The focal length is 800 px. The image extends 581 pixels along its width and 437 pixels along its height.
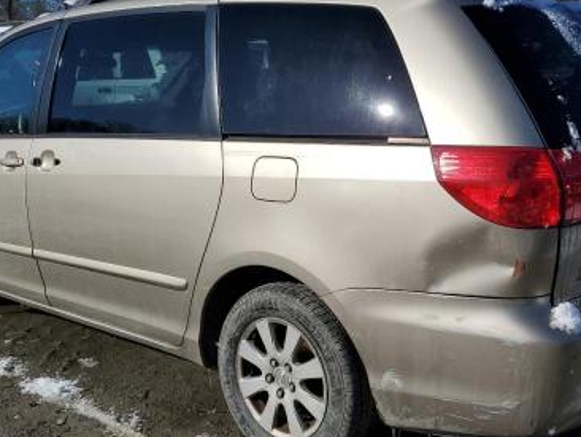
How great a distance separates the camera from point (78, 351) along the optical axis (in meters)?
4.36

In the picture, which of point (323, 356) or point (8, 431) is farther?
point (8, 431)

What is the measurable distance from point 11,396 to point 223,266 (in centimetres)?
149

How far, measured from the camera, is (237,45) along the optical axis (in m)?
3.16

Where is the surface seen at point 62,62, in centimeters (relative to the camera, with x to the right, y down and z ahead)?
(-111, -75, 391)

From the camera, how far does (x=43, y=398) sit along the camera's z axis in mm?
3810

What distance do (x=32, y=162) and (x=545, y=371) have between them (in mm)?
2622

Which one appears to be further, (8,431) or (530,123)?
(8,431)

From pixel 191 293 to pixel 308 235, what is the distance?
729mm

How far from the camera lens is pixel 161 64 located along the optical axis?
136 inches

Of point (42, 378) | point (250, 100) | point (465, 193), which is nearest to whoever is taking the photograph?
point (465, 193)

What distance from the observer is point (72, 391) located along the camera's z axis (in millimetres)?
3869

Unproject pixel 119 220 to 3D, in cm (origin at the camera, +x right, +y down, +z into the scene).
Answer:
(-74, 1, 346)

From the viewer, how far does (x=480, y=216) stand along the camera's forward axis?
243 cm

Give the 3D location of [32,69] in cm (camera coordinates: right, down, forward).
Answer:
(-132, -76, 411)

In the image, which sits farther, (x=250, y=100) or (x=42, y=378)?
(x=42, y=378)

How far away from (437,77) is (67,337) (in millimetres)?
2923

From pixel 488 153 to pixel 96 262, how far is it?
6.47ft

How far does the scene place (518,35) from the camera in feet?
8.66

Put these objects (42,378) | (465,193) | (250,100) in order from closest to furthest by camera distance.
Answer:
(465,193) < (250,100) < (42,378)

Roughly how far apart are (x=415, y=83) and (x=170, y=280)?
1351 millimetres

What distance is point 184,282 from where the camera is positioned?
129 inches

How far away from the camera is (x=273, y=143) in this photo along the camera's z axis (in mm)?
2916
